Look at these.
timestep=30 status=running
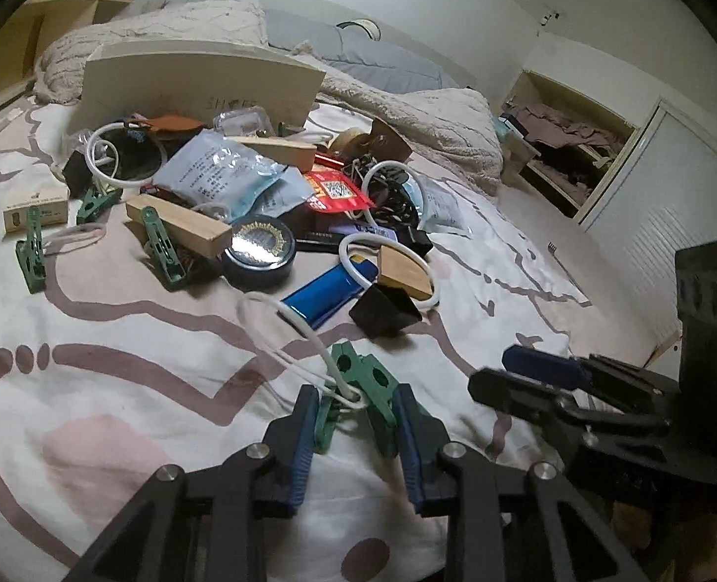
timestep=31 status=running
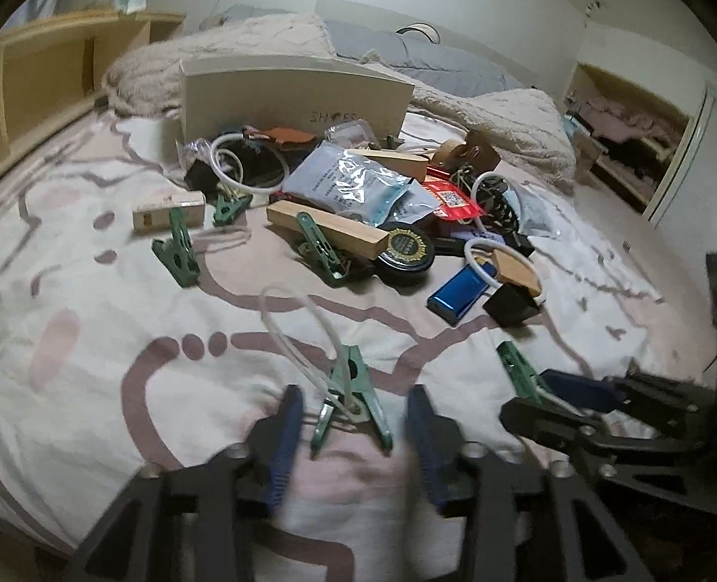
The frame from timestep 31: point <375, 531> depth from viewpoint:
8.8 cm
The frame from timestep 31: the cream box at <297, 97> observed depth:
29.6 cm
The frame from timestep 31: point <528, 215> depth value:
32.6 cm
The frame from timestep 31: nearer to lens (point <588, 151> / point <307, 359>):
Point <307, 359>
